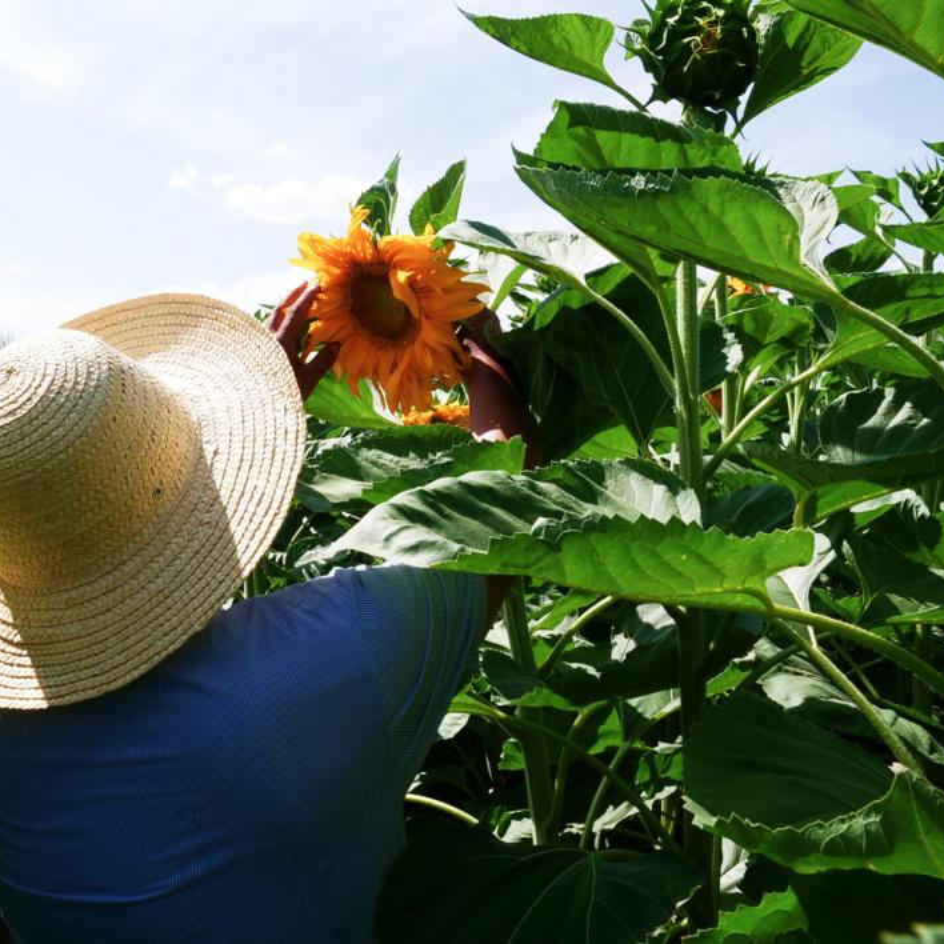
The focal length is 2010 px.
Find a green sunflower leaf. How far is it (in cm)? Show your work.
Pixel: (579, 535)
Opposite edges: (351, 528), (811, 556)
Apparent size = √((811 - 351)² + (556 - 528)²) = 461 px
Actual size ≈ 30.6 cm
Distance from the camera = focal length × actual size / apparent size = 2010 × 30.6 / 461 = 133.4 cm
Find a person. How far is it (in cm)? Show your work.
Pixel: (154, 650)
Opposite edges: (114, 307), (235, 938)
Apparent size = √((235 - 114)² + (938 - 307)²) = 642 px
Actual size ≈ 53.3 cm
Distance from the camera = focal length × actual size / apparent size = 2010 × 53.3 / 642 = 166.9 cm
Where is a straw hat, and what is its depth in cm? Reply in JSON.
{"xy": [102, 496], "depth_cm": 166.6}
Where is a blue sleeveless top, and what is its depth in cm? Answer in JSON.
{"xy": [223, 770], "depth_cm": 161.0}
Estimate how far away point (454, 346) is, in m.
1.829
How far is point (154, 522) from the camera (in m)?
1.710
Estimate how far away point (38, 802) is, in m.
1.691
